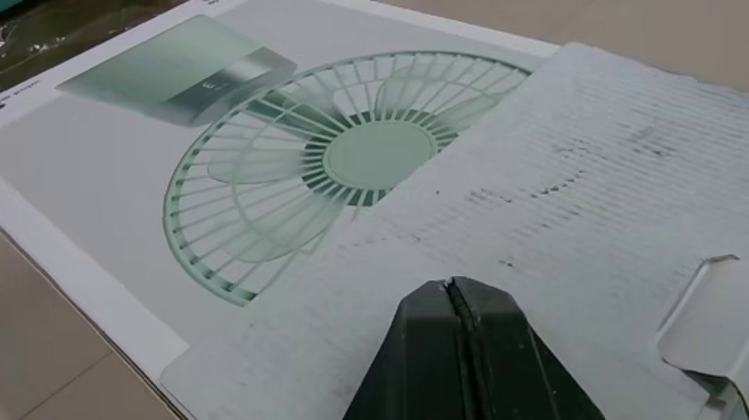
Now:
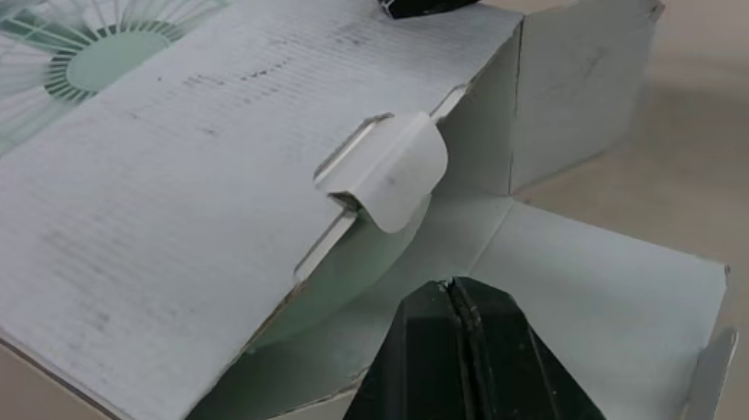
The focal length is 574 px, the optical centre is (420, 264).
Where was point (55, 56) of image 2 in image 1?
[309, 143]
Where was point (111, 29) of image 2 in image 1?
[365, 116]
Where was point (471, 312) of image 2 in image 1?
on the gripper
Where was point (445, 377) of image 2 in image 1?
on the gripper
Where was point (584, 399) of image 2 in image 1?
on the gripper
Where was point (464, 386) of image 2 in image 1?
on the gripper
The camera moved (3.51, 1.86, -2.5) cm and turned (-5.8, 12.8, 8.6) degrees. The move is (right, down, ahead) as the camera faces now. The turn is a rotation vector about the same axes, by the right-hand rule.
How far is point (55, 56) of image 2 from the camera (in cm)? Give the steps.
In image 1: (309, 143)
Lens distortion: small
Corrected for the turn = (309, 143) rotated by (5.8, -12.8, -8.6) degrees = (139, 99)
Shift in x = 139 - 55 = 84 px
Pixels from centre = 139 - 420 = -281 px
Depth = (focal length * move right - pixels from centre * move ahead) / shift = (574 * 3.51 - (-281) * (-2.5)) / 84 = (2014.74 - 702.5) / 84 = 1312.24 / 84 = 15.6 cm
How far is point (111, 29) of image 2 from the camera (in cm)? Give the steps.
In image 1: (365, 116)
Lens distortion: small
Corrected for the turn = (365, 116) rotated by (5.8, -12.8, -8.6) degrees = (198, 63)
Shift in x = 198 - 111 = 87 px
Pixels from centre = 198 - 420 = -222 px
Depth = (focal length * move right - pixels from centre * move ahead) / shift = (574 * 3.51 - (-222) * (-2.5)) / 87 = (2014.74 - 555) / 87 = 1459.74 / 87 = 16.8 cm
